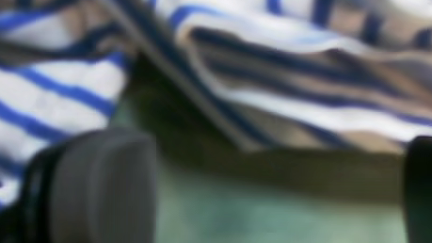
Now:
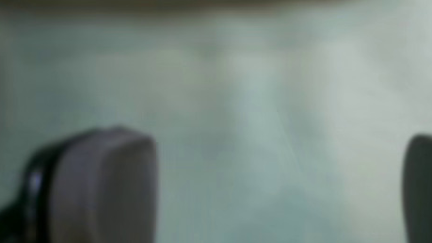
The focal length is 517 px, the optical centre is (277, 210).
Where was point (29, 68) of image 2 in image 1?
[200, 232]
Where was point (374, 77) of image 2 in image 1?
out of view
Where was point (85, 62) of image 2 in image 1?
[254, 237]
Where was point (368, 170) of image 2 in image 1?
out of view
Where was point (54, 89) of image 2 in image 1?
out of view
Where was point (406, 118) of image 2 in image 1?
out of view
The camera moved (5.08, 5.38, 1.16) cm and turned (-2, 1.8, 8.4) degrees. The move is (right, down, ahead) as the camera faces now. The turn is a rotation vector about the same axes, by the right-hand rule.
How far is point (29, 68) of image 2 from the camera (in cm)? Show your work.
Match in image 1: (200, 232)
Lens distortion: small
With the camera's turn undone = (200, 232) rotated by (2, -1.8, -8.4) degrees = (186, 226)
Parallax in y = 226 - 68 = 158 px
Pixels from centre = 226 - 210 = 16 px
Depth = (focal length * move down - pixels from centre * move ahead) / parallax = (517 * 5.38 - 16 * 1.16) / 158 = (2781.46 - 18.56) / 158 = 2762.9 / 158 = 17.5 cm
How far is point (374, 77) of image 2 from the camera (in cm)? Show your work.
Match in image 1: out of view, so can't triangulate
Depth ≈ 15.8 cm
